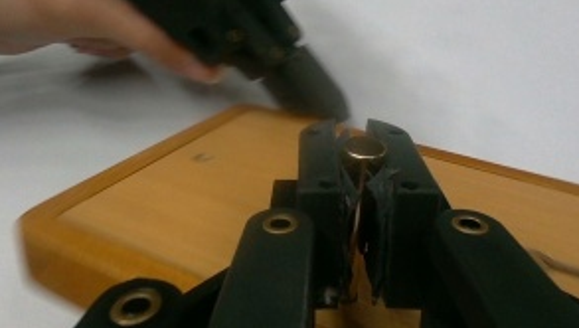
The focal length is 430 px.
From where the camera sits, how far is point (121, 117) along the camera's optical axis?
232 mm

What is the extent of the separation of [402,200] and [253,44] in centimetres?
12.2

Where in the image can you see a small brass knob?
(364,145)

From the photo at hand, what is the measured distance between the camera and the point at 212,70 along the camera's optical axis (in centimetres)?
19.2

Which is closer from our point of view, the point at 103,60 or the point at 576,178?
the point at 576,178

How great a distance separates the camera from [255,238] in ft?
0.220

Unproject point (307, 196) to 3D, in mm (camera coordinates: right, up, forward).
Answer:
(3, -6, 76)

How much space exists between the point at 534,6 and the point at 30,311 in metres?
0.325

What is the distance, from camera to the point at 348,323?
8.4 centimetres

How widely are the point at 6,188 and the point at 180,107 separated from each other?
89 millimetres

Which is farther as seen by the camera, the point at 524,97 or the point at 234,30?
the point at 524,97

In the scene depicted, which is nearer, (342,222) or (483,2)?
(342,222)

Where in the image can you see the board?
(186,198)

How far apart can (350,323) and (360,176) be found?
28 millimetres

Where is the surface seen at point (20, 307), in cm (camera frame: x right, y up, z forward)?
(-10.2, -5.4, 17.0)

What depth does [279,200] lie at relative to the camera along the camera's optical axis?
8.7 centimetres

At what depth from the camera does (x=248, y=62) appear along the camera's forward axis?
0.185 metres

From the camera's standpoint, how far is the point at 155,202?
0.112 m

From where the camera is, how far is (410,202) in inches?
2.93
